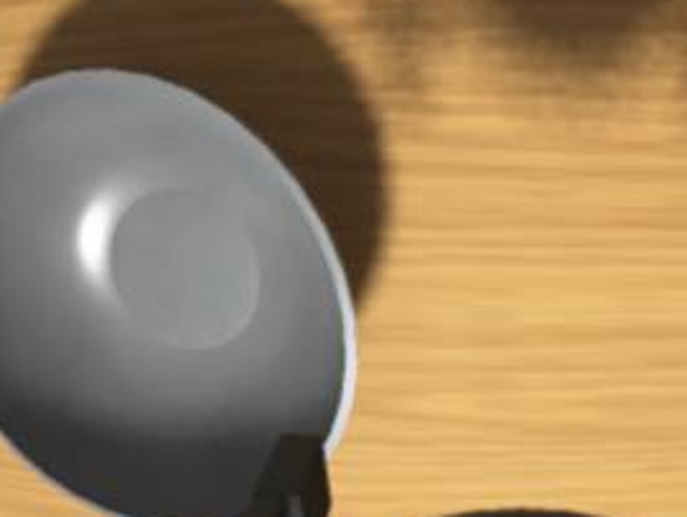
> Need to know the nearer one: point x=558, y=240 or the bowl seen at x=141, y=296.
point x=558, y=240
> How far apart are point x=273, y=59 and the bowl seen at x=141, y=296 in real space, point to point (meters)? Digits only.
0.101
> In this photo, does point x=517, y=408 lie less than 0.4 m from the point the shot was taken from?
Yes
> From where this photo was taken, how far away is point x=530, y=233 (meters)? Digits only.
0.254
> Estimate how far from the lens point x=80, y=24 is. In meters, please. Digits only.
0.269
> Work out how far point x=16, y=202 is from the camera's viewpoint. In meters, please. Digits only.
0.266
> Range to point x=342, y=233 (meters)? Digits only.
0.269
